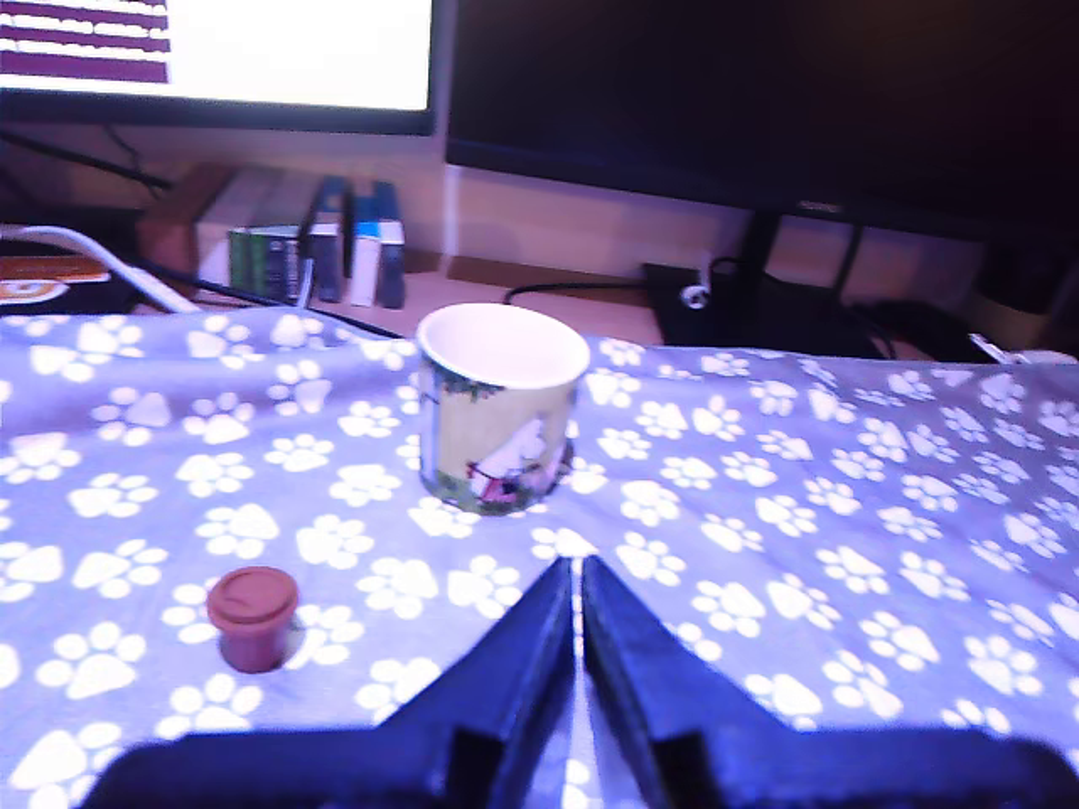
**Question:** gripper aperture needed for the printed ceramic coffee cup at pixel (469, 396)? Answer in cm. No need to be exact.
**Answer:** 7 centimeters

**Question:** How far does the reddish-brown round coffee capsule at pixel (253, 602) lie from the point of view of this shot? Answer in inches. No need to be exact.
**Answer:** 11 inches

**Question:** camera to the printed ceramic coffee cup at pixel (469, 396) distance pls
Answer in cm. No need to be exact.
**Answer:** 34 centimeters

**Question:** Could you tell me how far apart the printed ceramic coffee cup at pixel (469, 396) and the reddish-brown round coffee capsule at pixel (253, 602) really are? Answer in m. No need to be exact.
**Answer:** 0.12 meters

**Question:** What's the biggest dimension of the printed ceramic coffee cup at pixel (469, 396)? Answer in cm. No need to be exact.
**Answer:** 11 centimeters

